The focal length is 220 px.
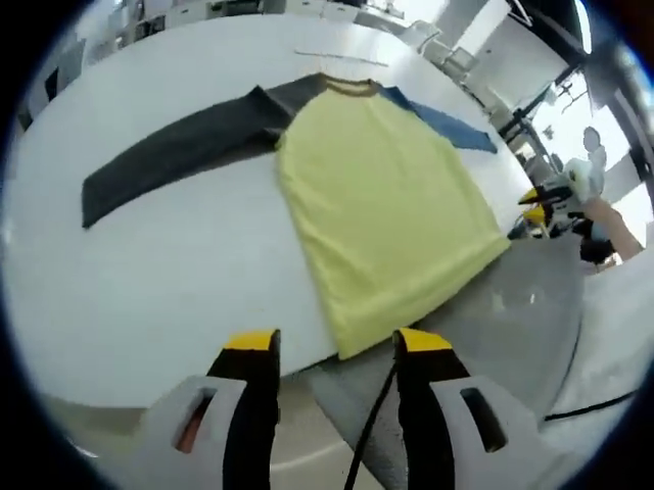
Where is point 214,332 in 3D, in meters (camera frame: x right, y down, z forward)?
(-0.109, 0.084, 0.159)

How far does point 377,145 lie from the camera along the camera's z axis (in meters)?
0.304

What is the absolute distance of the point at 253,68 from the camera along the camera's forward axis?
0.310 metres

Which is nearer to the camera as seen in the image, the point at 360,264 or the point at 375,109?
the point at 360,264

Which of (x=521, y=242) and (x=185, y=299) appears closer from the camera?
(x=185, y=299)

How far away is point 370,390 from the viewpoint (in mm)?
176

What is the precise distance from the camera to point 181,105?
0.762ft

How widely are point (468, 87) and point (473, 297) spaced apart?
219.41 inches

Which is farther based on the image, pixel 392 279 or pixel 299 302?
pixel 392 279

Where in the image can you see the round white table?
(133, 286)

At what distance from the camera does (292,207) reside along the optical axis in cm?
22.6

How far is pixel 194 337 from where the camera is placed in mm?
150

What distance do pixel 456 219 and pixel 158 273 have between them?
39.2 centimetres

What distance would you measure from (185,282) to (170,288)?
19mm

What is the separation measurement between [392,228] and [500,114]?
233.2 cm

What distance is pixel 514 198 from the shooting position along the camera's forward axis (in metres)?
0.429

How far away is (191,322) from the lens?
0.155 m

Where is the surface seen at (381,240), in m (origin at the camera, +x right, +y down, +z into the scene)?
(0.052, 0.002, 0.243)
